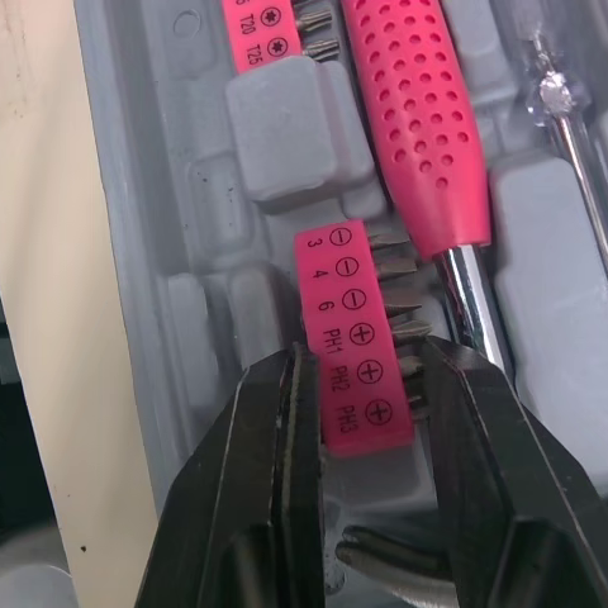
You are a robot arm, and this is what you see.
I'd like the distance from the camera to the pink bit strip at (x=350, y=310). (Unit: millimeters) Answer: 96 millimeters
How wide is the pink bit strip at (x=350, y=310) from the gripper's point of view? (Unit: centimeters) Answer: 1.6 centimeters
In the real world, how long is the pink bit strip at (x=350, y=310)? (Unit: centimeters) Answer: 4.5 centimeters
